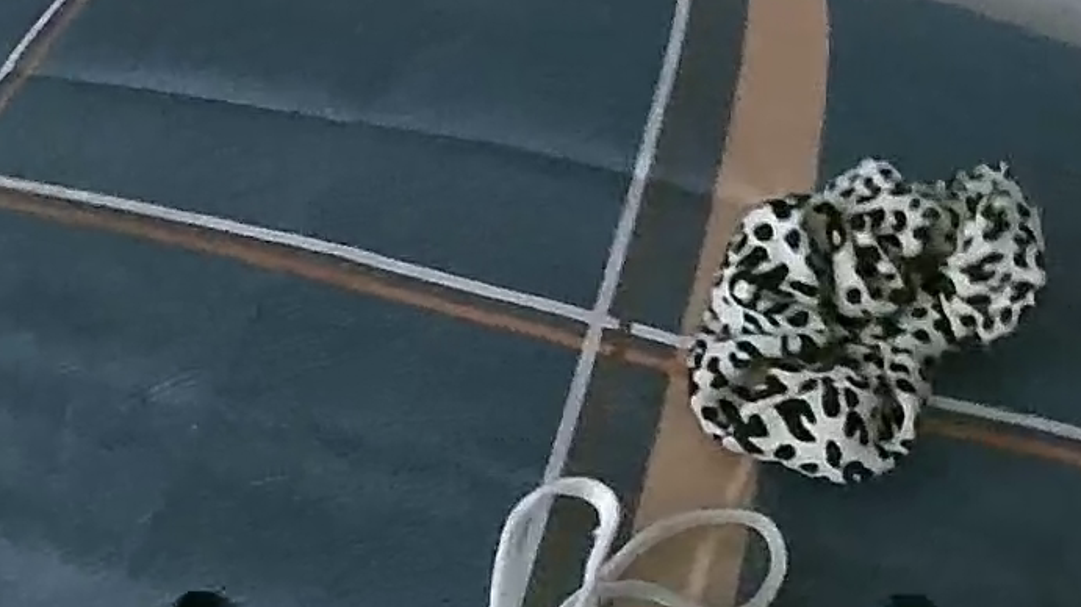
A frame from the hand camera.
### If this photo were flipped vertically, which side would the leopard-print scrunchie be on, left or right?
right

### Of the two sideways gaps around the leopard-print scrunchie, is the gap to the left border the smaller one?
no

